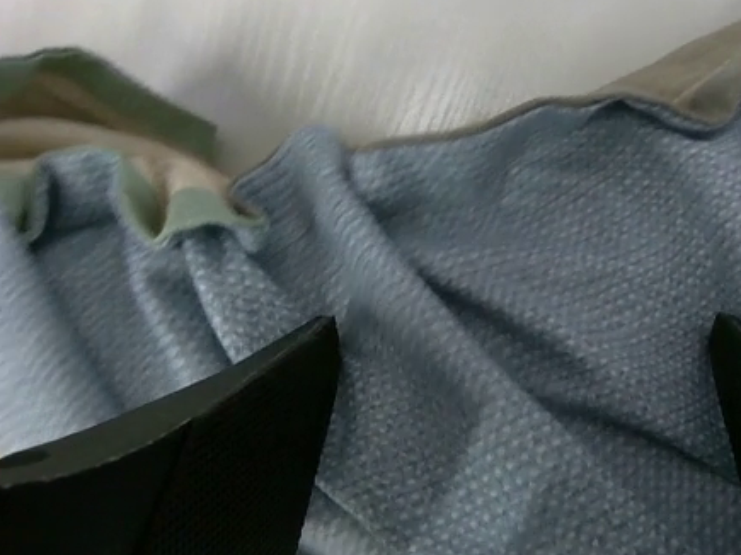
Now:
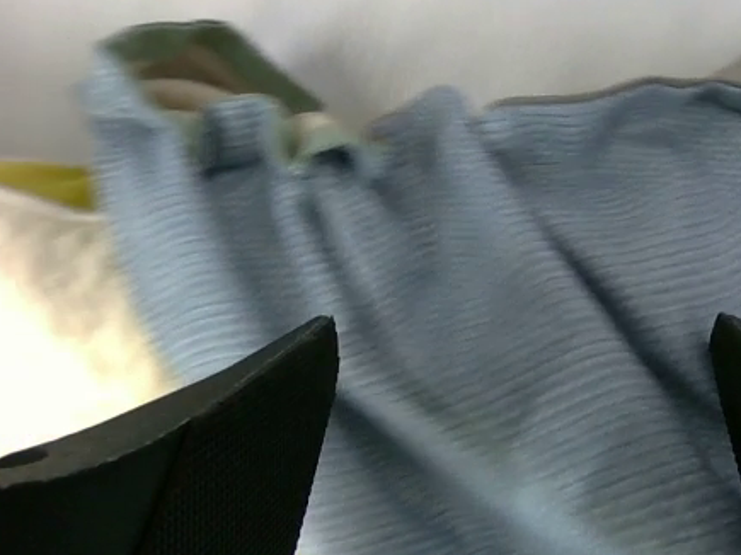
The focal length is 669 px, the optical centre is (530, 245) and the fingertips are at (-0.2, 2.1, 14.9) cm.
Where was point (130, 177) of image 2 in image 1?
out of view
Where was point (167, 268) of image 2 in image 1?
out of view
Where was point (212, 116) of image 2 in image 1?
[49, 171]
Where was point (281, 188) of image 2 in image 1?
[141, 256]
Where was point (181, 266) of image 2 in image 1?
[4, 361]
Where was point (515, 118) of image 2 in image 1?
[392, 161]
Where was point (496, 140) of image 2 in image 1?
[372, 187]
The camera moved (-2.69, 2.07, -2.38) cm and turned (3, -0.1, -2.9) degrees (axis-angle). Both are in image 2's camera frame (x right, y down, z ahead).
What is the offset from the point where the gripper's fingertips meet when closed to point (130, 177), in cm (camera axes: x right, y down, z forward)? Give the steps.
Same point in image 1: out of view, so can't triangulate
Depth ≈ 16.7 cm
Right of the camera = (x − centre x) × depth / focal length = (130 − 530) × 16.7 / 669 = -10.0 cm
Down from the camera = (y − centre y) × depth / focal length = (177 − 245) × 16.7 / 669 = -1.7 cm
From the fingertips = (right, down, depth) − fingertips = (-10.0, -1.7, 16.7) − (-0.2, 2.1, 14.9) = (-9.8, -3.8, 1.8) cm
Between the fingers? no
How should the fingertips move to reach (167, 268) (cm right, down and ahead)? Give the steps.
Same point in image 1: out of view, so can't triangulate
Depth ≈ 16.0 cm
Right of the camera = (x − centre x) × depth / focal length = (167 − 530) × 16.0 / 669 = -8.7 cm
Down from the camera = (y − centre y) × depth / focal length = (268 − 245) × 16.0 / 669 = 0.6 cm
From the fingertips = (right, down, depth) − fingertips = (-8.7, 0.6, 16.0) − (-0.2, 2.1, 14.9) = (-8.5, -1.5, 1.1) cm
Between the fingers? no
